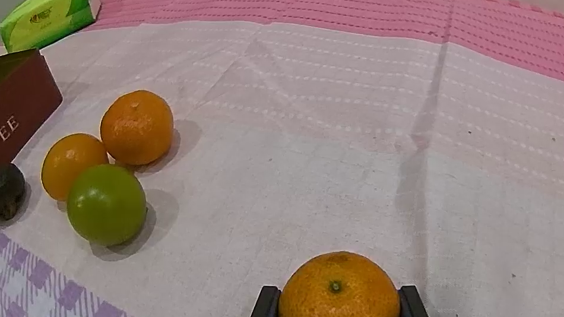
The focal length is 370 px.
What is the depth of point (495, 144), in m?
0.178
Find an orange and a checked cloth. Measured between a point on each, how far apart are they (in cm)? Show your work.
Orange: at (338, 309), depth: about 10.0 cm
Checked cloth: at (518, 157), depth: about 17.3 cm
Offset in the image plane: about 10.8 cm
Depth offset = 17.3 - 10.0 = 7.3 cm
Total distance = sqrt(offset in the image plane^2 + depth offset^2) = sqrt(10.8^2 + 7.3^2) = 13.0 cm
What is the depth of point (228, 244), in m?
0.144
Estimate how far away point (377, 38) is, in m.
0.253
